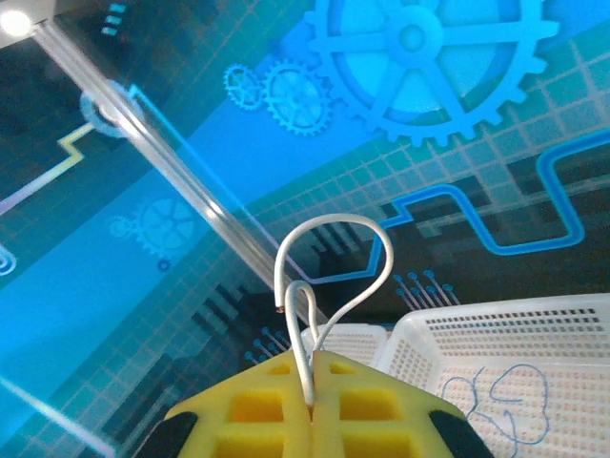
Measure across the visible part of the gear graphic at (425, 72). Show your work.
Real span ≈ 27.2 cm
Edge pixels: (318, 72), (538, 72)
Span in the image = 538 - 318 = 220 px
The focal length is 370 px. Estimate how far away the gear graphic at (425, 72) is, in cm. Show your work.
Distance = focal length * real span / span in the image = 370 * 27.2 / 220 = 45.7 cm
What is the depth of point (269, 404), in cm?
7.3
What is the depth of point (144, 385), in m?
0.754
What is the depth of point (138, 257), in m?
0.794
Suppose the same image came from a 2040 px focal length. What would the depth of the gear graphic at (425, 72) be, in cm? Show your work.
Distance = focal length * real span / span in the image = 2040 * 27.2 / 220 = 252.2 cm
